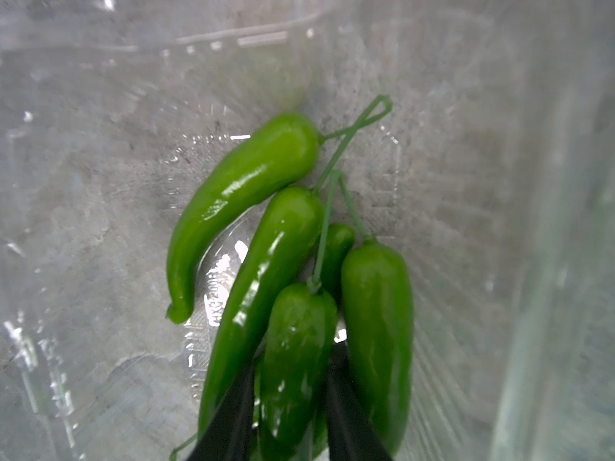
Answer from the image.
The distance between the camera and the plump pepper at pixel (376, 319) comes out to 8.5 cm.
Looking through the camera, the long pepper at pixel (257, 271) is about 9.4 cm away.
The distance from the camera to point (18, 22) is 11.3 cm.
